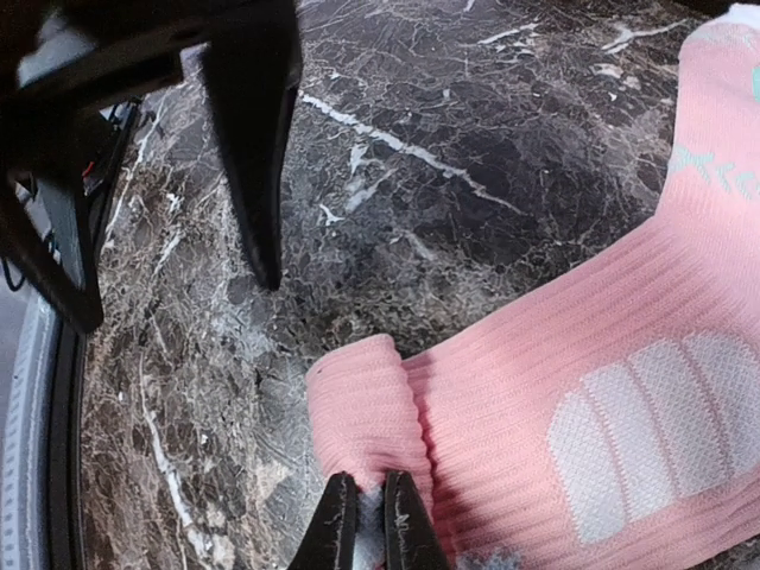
(1) What planar nudge makes the fingers point straight at the long pink ribbed sock? Answer in millimetres. No need to be exact.
Solution: 49 mm right; 20 mm up
(2) How far into the scene is the long pink ribbed sock, counting from the camera? Answer in millimetres. No need to be exact.
Solution: 83 mm
